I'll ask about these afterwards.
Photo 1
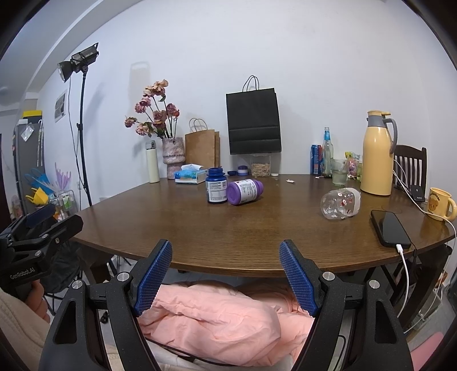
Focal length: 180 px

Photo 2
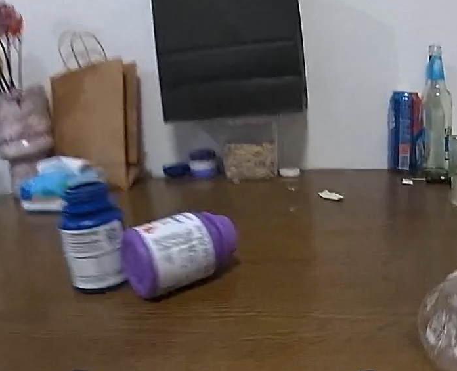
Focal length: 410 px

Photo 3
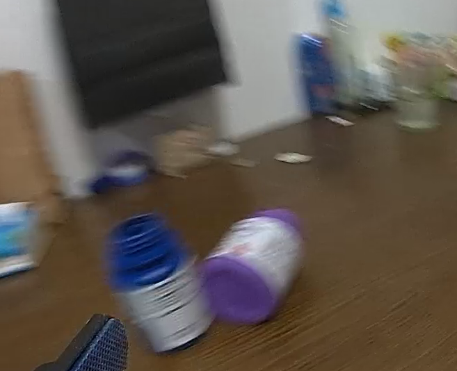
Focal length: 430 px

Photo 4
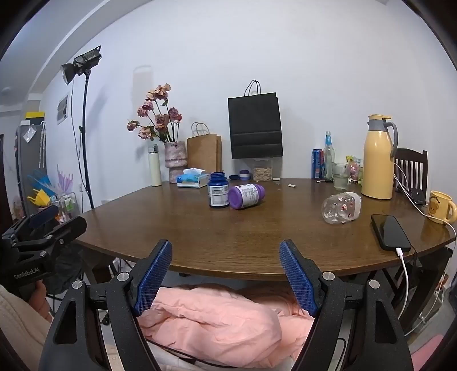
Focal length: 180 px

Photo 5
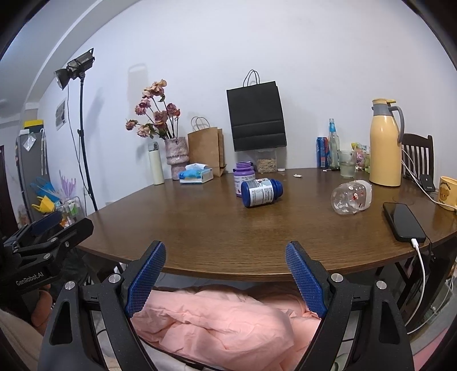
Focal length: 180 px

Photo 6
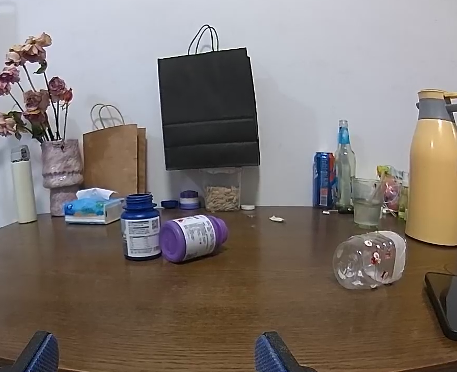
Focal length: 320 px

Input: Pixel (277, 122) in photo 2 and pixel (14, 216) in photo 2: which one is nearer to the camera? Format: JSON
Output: {"result": "pixel (14, 216) in photo 2"}
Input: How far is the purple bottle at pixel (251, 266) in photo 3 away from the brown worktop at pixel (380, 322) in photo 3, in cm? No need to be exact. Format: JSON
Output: {"result_cm": 10}
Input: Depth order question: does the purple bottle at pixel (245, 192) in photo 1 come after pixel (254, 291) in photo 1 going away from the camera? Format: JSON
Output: {"result": true}
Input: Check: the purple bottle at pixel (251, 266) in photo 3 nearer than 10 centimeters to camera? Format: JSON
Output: {"result": false}
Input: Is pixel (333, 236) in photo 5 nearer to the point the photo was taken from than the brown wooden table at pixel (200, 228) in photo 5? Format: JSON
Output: {"result": true}
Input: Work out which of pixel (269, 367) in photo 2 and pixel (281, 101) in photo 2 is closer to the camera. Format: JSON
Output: {"result": "pixel (269, 367) in photo 2"}
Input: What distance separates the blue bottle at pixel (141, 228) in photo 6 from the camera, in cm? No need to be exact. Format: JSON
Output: {"result_cm": 46}
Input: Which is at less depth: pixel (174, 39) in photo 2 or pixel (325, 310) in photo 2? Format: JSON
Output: {"result": "pixel (325, 310) in photo 2"}
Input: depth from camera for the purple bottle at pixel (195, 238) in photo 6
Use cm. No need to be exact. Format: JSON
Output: {"result_cm": 46}
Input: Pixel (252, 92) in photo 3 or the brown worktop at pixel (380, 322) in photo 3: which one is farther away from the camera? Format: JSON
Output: {"result": "pixel (252, 92) in photo 3"}
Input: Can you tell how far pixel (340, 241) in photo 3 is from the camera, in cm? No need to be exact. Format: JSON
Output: {"result_cm": 40}
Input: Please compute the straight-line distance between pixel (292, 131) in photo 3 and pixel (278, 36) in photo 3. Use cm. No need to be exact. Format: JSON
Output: {"result_cm": 20}
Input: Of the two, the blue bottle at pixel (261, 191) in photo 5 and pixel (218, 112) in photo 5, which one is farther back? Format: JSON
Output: {"result": "pixel (218, 112) in photo 5"}
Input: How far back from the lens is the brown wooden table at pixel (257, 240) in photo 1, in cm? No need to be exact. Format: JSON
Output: {"result_cm": 30}
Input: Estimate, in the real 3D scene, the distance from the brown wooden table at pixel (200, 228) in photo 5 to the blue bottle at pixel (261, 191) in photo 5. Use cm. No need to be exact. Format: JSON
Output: {"result_cm": 17}
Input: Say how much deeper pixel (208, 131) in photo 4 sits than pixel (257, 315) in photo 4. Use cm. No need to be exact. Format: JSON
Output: {"result_cm": 78}
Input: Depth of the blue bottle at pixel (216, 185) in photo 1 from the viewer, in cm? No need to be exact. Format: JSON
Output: {"result_cm": 49}
